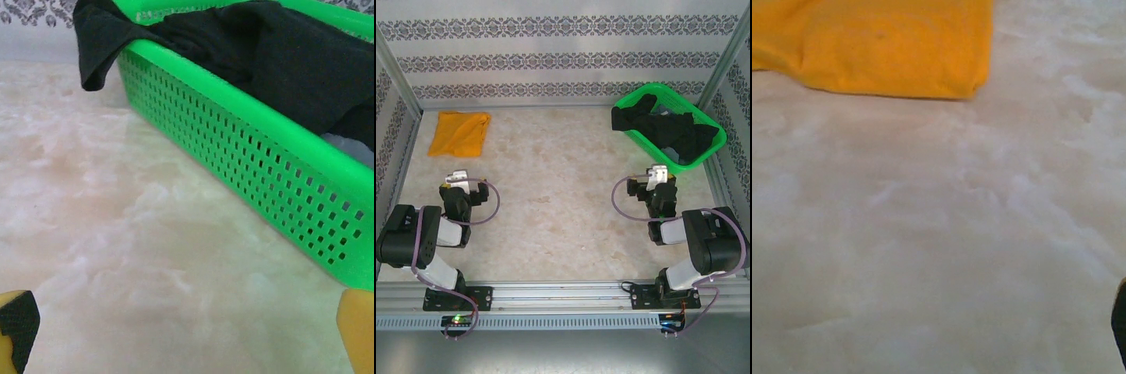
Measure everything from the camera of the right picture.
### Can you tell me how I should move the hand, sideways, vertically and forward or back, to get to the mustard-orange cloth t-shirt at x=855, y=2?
28 mm left, then 40 mm up, then 175 mm forward

